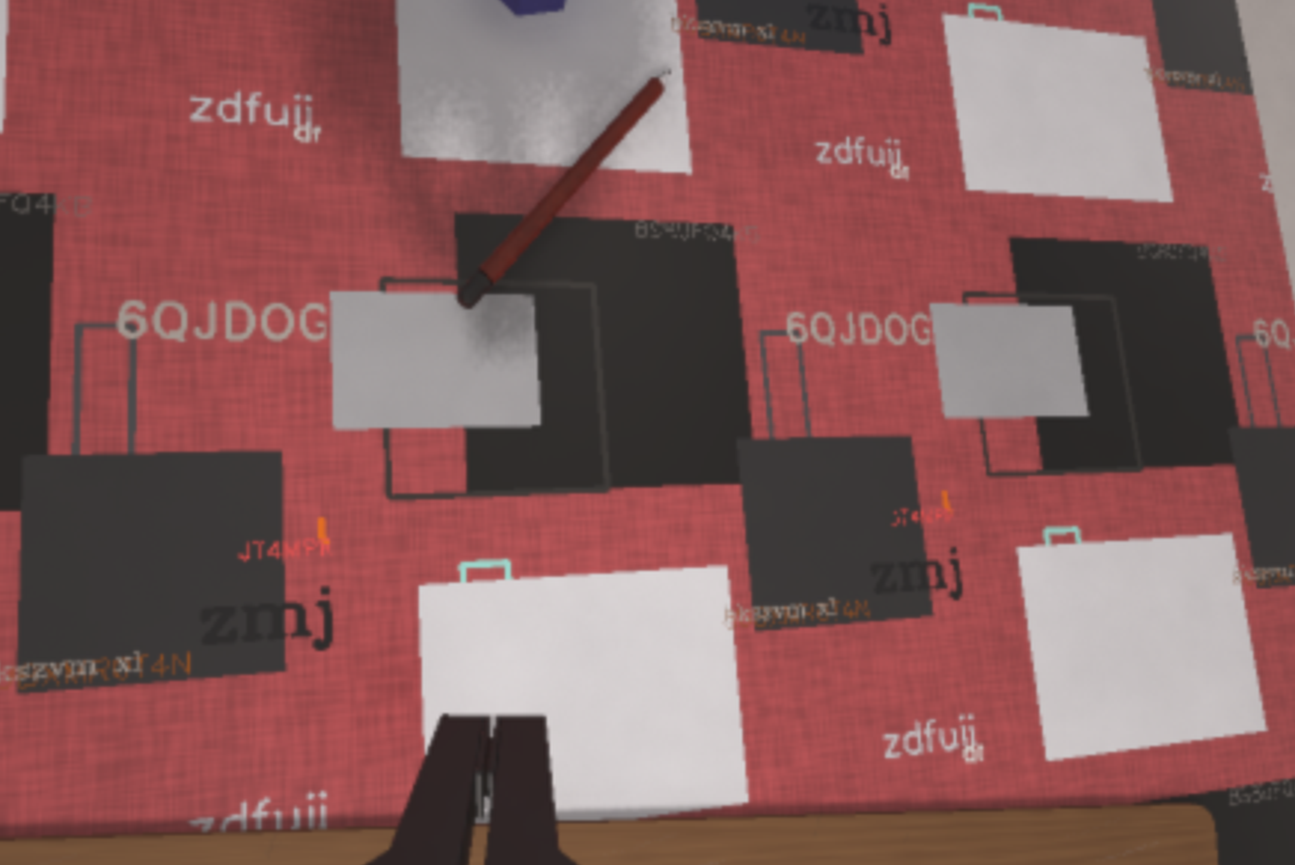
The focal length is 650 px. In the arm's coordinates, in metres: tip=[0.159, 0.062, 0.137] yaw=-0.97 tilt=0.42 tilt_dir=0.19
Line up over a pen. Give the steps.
Pen: pixel (562, 191)
Going straight down, the gripper lands at: (469, 671)
Gap right in the picture ≈ 0.029 m
Gap up in the picture ≈ 0.162 m
Picture right, in the arm's axes = (cos(yaw), sin(yaw)) = (cos(-0.97), sin(-0.97)) = (0.565, -0.825)
Picture up, in the arm's axes = (-sin(yaw), cos(yaw)) = (0.825, 0.565)
Move = gap right × picture right + gap up × picture up = 0.029 × (0.565, -0.825) + 0.162 × (0.825, 0.565) = (0.150, 0.068) m
Target = tip + move = (0.159, 0.062) + (0.150, 0.068) = (0.309, 0.130) m
Length of the move = √(0.150² + 0.068²) = 0.165 m
Lined up before moving (within 0.02 m)? 0.165 ≥ 0.02, so no
